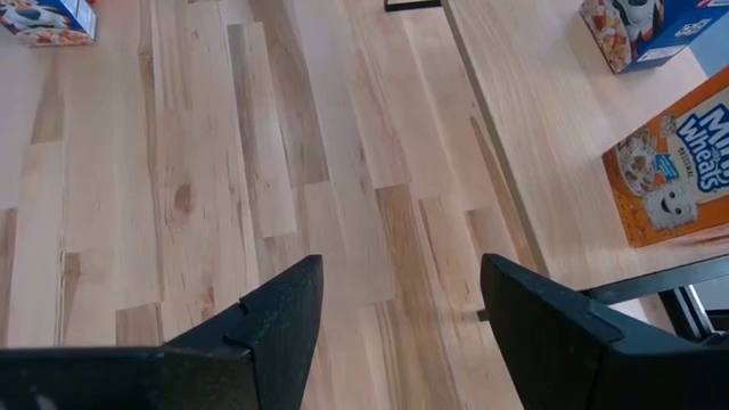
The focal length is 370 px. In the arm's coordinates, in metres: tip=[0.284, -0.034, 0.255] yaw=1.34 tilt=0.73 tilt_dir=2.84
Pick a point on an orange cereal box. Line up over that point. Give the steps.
Orange cereal box: at (666, 164)
Going straight down, the gripper lands at: (362, 324)
Error right in the image ≈ 0.169 m
Error up in the image ≈ 0.080 m
Image right, in the arm's axes = (cos(yaw), sin(yaw)) = (cos(1.34), sin(1.34)) = (0.229, 0.973)
Image up, in the arm's axes = (-sin(yaw), cos(yaw)) = (-0.973, 0.229)
Move = error right * image right + error up * image up = 0.169 * (0.229, 0.973) + 0.080 * (-0.973, 0.229) = (-0.039, 0.183) m
Target = tip + move = (0.284, -0.034) + (-0.039, 0.183) = (0.245, 0.149) m
Distance to move = sqrt((-0.039)^2 + 0.183^2) = 0.187 m
Lined up before moving (within 0.02 m)? 0.187 >= 0.02, so no
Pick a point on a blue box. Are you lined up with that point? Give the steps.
Blue box: at (644, 30)
Going straight down, the gripper lands at: (362, 324)
Error right in the image ≈ 0.190 m
Error up in the image ≈ 0.192 m
Image right, in the arm's axes = (cos(yaw), sin(yaw)) = (cos(1.34), sin(1.34)) = (0.229, 0.973)
Image up, in the arm's axes = (-sin(yaw), cos(yaw)) = (-0.973, 0.229)
Move = error right * image right + error up * image up = 0.190 * (0.229, 0.973) + 0.192 * (-0.973, 0.229) = (-0.143, 0.229) m
Target = tip + move = (0.284, -0.034) + (-0.143, 0.229) = (0.141, 0.195) m
Distance to move = sqrt((-0.143)^2 + 0.229^2) = 0.270 m
Lined up (within 0.02 m)? 0.270 >= 0.02, so no
